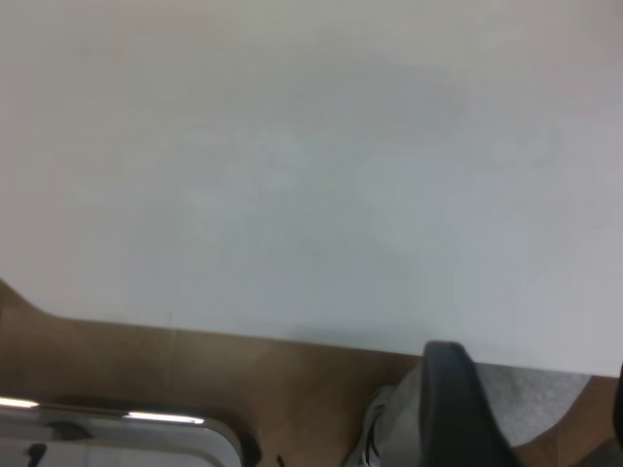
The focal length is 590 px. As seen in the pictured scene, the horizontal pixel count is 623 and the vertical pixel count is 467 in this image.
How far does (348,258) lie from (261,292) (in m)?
0.061

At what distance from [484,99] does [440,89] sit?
1.24 inches

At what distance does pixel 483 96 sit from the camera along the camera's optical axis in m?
0.416

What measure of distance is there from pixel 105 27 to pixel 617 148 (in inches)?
14.25

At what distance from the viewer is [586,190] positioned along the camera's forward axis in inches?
16.27

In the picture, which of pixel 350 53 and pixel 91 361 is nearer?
pixel 350 53

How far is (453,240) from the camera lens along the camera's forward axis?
398mm

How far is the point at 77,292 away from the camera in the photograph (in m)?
0.371

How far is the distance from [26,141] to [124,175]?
6.5cm

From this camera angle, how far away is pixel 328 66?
0.409 meters

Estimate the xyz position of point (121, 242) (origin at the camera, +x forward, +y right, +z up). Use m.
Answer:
(0.378, -0.118, -0.003)

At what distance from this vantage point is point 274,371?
1047 millimetres

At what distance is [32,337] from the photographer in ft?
3.297

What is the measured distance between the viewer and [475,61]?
1.377 ft

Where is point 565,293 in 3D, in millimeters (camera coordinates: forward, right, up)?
(401, 174, -37)

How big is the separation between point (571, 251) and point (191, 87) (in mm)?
280

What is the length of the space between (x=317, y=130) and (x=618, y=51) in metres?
0.229

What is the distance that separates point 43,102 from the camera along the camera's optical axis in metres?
0.388

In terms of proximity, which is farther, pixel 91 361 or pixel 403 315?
pixel 91 361

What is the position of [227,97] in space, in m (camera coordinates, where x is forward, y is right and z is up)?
(0.399, -0.053, 0.095)
